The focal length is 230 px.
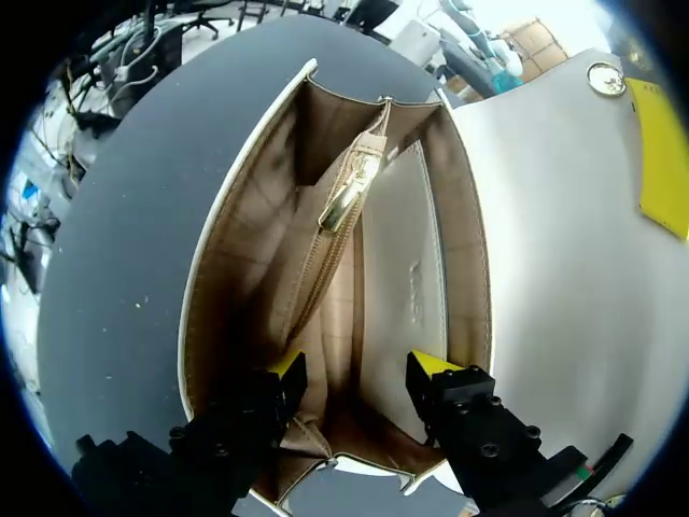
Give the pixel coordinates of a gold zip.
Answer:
[345, 206]

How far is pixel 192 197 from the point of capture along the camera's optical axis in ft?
0.47

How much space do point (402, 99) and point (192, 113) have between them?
0.31 m

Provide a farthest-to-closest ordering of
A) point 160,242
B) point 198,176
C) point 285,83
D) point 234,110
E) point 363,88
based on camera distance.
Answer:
1. point 363,88
2. point 285,83
3. point 234,110
4. point 198,176
5. point 160,242

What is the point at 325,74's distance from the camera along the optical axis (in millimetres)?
233

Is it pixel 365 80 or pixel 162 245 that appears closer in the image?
pixel 162 245

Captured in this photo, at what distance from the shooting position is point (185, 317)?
55 mm

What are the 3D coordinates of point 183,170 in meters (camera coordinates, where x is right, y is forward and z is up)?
(-0.149, 0.141, 0.084)

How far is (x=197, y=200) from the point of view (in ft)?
0.48

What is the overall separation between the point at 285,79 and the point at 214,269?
27.6 centimetres

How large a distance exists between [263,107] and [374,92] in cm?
17.6

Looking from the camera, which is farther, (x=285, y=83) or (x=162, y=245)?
(x=285, y=83)

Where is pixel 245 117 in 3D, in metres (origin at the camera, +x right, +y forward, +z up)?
(-0.112, 0.174, 0.152)

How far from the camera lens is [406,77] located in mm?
327

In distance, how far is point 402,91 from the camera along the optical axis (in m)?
0.30

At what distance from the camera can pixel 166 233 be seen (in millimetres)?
130

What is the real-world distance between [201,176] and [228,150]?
35 mm

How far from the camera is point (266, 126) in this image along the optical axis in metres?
0.06

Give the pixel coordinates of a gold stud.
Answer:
[605,79]
